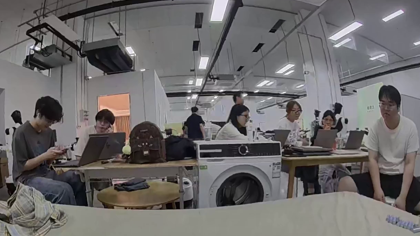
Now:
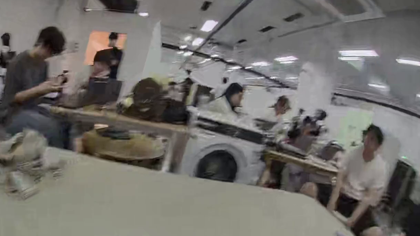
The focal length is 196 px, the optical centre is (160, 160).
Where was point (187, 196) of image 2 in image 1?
[197, 227]
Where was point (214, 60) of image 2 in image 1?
[221, 95]
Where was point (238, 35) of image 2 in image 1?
[235, 63]
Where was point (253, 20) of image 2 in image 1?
[242, 43]
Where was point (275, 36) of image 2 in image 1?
[268, 51]
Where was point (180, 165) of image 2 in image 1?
[198, 200]
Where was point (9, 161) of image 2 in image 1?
[9, 216]
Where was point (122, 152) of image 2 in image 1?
[139, 201]
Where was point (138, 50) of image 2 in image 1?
[145, 104]
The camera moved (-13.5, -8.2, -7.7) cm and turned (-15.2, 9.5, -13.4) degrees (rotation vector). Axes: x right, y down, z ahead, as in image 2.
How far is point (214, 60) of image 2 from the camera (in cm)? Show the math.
Match in image 1: (221, 95)
Lens distortion: too large to triangulate
Depth ~ 698.7 cm
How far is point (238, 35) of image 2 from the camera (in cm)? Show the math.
Match in image 1: (235, 63)
Lens distortion: too large to triangulate
Depth ~ 657.7 cm
